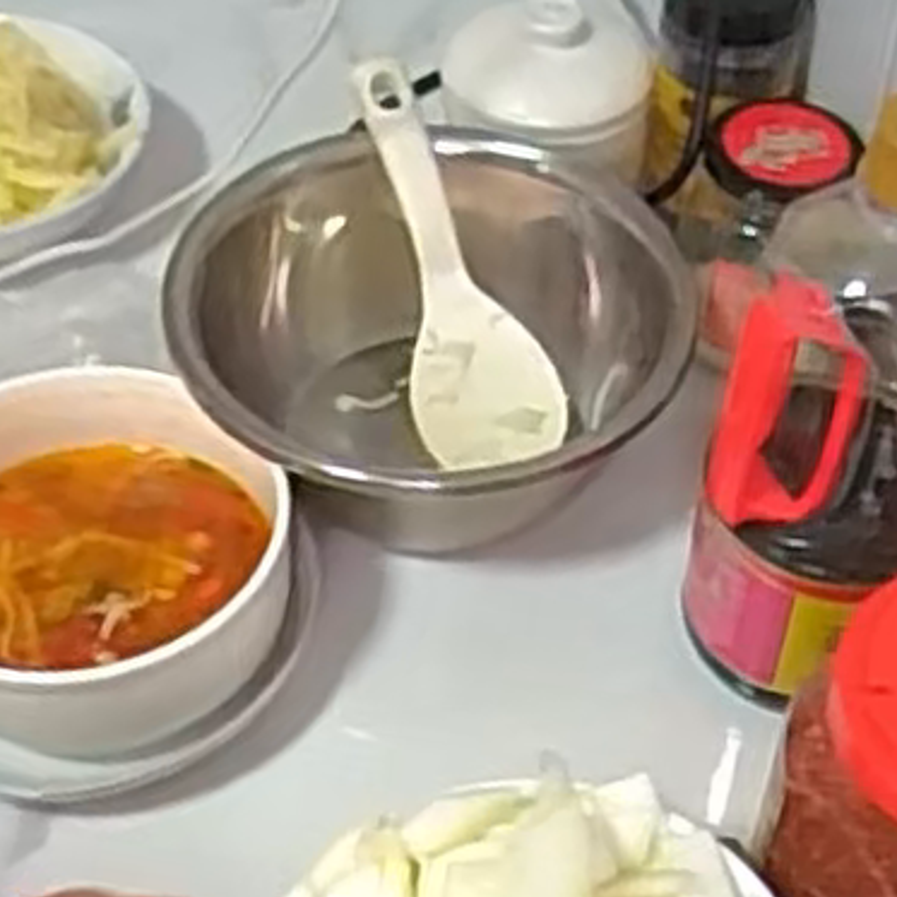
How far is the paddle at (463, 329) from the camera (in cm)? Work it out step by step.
Opposite edges: (373, 59), (509, 465)
Physical span: about 19.1 cm
Apparent span = sqrt((509 - 373)^2 + (465 - 59)^2) = 428 px
Focal length: about 1600 px
Depth = focal length * physical span / apparent span = 1600 * 19.1 / 428 = 71.4 cm
